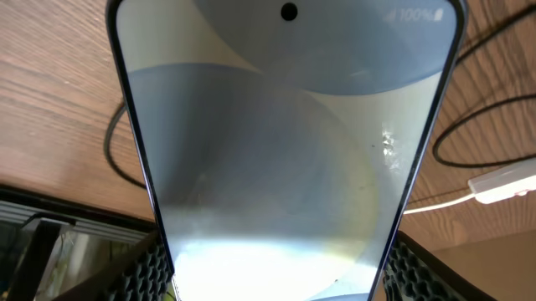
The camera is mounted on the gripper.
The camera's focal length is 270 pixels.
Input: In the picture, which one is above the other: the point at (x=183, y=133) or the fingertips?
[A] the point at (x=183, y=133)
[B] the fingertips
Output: [A]
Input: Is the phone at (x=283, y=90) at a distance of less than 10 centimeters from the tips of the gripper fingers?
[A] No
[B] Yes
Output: [B]
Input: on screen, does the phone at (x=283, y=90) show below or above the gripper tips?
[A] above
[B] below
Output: [A]
